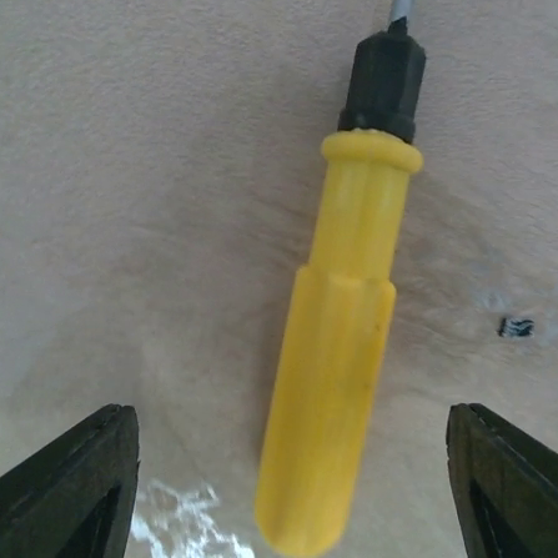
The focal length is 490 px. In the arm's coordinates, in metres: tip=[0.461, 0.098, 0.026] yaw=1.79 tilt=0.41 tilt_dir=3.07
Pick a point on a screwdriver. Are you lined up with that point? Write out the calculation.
Screwdriver: at (343, 292)
Spot straight below the gripper: (292, 432)
Offset right in the image: about 0.008 m
Offset up in the image: about 0.028 m
Image right, in the arm's axes = (cos(yaw), sin(yaw)) = (cos(1.79), sin(1.79)) = (-0.217, 0.976)
Image up, in the arm's axes = (-sin(yaw), cos(yaw)) = (-0.976, -0.217)
Move = offset right * image right + offset up * image up = 0.008 * (-0.217, 0.976) + 0.028 * (-0.976, -0.217) = (-0.029, 0.002) m
New position = tip + move = (0.461, 0.098) + (-0.029, 0.002) = (0.432, 0.100) m
Length of the move = sqrt((-0.029)^2 + 0.002^2) = 0.029 m
Lined up (within 0.02 m)? 0.029 >= 0.02, so no
